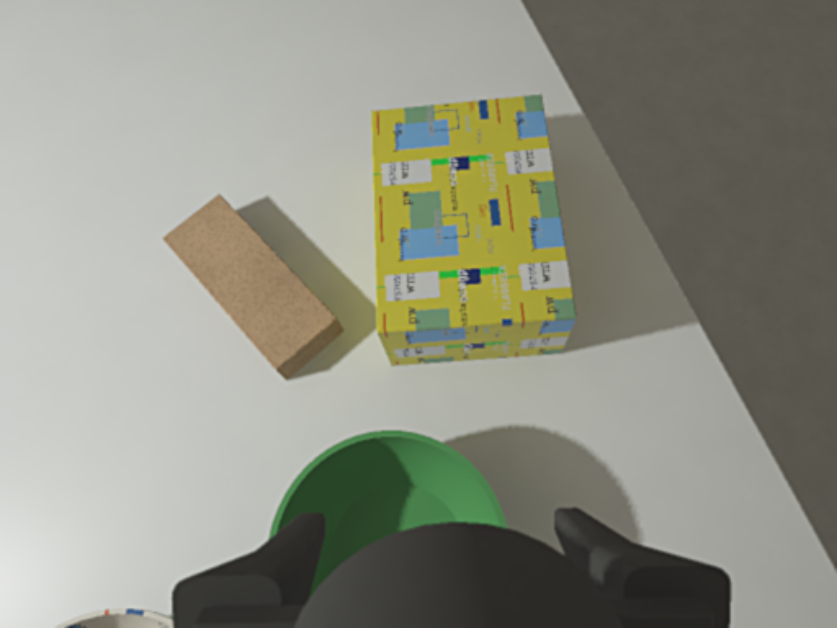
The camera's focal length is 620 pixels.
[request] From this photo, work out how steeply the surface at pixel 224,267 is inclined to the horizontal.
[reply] 0 deg.
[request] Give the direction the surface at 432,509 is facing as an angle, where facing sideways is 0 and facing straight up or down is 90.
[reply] 90 deg.
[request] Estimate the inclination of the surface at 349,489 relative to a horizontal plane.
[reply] 53 deg.
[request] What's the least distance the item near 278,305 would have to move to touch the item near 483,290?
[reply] 3.4 cm.
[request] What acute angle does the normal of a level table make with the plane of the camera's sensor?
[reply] 68 deg.
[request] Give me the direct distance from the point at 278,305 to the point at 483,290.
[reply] 15.2 cm.
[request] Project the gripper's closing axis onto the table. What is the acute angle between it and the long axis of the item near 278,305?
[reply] 49 deg.
